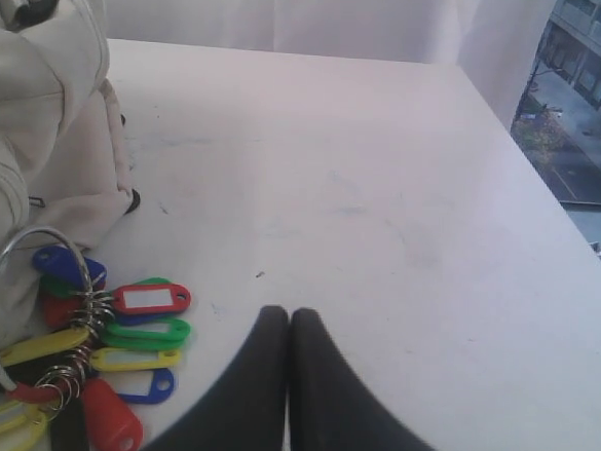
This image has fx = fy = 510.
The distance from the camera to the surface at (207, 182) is 430 millimetres.
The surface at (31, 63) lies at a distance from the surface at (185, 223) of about 167 millimetres.
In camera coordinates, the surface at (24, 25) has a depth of 287 millimetres.
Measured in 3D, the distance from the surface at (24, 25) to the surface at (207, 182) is 181 millimetres.
